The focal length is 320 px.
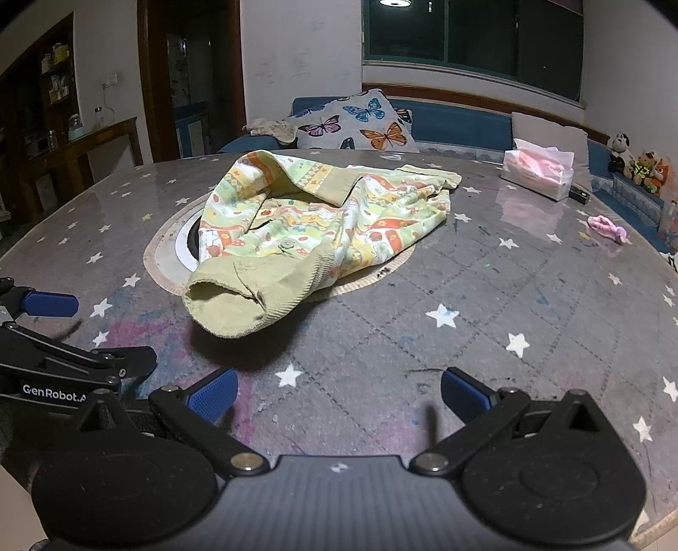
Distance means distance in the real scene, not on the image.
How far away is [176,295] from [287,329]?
110 millimetres

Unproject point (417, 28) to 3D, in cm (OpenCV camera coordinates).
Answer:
(64.9, -218.4, 186.9)

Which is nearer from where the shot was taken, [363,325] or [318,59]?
[363,325]

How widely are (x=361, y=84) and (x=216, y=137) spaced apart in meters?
2.194

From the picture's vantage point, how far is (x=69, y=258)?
1.017ft

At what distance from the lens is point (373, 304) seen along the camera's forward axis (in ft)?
0.773

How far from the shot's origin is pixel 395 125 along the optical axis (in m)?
1.510

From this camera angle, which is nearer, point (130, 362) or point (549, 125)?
point (130, 362)

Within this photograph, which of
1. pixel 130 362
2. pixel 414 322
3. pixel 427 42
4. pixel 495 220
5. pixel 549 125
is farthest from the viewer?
pixel 427 42

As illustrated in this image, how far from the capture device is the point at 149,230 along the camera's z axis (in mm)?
349

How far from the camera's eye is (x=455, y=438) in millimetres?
64

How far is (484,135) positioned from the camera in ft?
5.424

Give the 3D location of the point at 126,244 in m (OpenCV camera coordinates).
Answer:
(-0.263, -0.060, 0.325)

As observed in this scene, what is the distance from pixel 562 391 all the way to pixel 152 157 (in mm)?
2787

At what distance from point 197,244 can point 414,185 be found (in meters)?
0.276

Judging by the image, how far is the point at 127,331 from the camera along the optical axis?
0.694 ft

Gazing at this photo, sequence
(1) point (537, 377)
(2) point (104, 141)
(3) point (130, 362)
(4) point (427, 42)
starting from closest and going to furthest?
(3) point (130, 362), (1) point (537, 377), (2) point (104, 141), (4) point (427, 42)

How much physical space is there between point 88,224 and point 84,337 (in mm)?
313

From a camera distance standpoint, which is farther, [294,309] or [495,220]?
[495,220]

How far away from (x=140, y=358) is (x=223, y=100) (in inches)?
157.75

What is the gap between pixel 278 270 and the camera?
252mm

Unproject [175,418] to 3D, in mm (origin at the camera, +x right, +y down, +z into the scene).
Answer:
(-42, 32, 70)

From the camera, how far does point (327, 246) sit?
0.216 m
